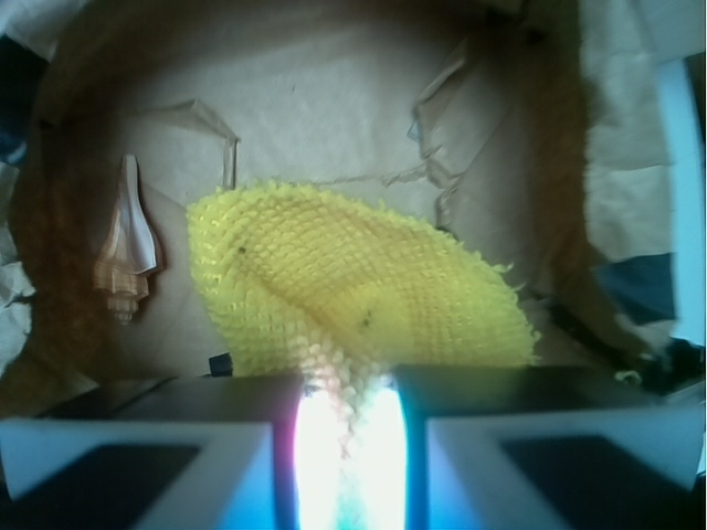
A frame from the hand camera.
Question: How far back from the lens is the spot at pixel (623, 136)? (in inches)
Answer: ~3.9 inches.

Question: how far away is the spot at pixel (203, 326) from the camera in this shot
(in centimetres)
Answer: ~20.7 centimetres.

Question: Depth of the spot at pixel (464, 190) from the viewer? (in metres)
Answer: ~0.200 metres.

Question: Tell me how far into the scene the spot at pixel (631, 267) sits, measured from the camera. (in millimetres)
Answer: ~107 millimetres.

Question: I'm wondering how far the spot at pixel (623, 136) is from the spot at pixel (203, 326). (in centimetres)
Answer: ~20.6 centimetres.

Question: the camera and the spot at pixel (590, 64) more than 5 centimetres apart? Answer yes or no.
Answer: Yes.

